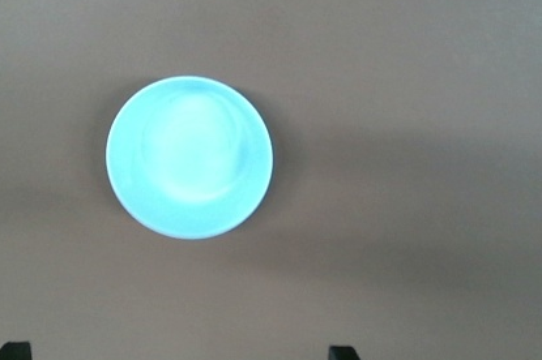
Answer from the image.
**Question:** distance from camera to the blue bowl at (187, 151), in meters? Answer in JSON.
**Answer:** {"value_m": 0.399}

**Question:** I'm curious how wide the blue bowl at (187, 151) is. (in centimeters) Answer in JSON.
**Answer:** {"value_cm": 12.2}

